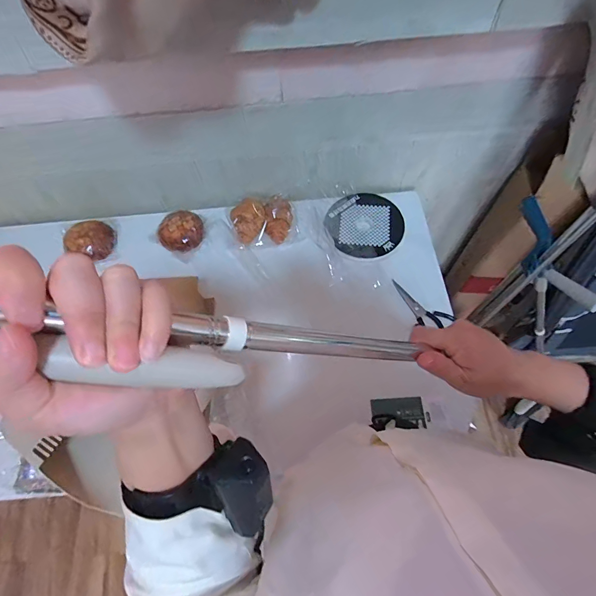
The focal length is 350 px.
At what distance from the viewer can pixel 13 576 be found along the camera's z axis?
111.6 centimetres

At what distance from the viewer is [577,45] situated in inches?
21.14

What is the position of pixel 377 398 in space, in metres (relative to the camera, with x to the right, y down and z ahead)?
(0.148, 0.188, 0.649)

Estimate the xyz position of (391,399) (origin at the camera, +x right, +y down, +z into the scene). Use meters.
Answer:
(0.173, 0.188, 0.648)

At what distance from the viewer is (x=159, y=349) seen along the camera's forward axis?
17.5 centimetres

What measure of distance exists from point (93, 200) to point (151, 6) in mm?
575

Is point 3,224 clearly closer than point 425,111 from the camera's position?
No

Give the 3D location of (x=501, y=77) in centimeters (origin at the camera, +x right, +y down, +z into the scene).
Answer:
(35.9, -38.9, 61.4)

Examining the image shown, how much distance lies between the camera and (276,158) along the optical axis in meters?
0.738

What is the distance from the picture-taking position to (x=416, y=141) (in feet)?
2.396

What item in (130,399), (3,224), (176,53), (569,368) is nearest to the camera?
(130,399)

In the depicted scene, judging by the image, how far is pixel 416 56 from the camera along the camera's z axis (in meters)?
0.565

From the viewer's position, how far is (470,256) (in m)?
1.046

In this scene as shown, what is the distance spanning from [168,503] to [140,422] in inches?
2.43

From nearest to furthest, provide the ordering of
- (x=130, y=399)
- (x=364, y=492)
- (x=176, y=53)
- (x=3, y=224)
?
1. (x=130, y=399)
2. (x=364, y=492)
3. (x=176, y=53)
4. (x=3, y=224)

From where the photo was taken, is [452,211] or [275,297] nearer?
[275,297]

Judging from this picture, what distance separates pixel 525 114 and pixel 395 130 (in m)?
0.257

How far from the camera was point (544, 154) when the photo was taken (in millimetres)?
706

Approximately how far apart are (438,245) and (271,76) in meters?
0.692

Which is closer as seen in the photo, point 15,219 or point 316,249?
point 316,249

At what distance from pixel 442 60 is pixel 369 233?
33.2 cm

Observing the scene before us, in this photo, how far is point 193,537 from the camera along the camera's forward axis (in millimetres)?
226

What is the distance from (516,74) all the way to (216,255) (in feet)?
2.164
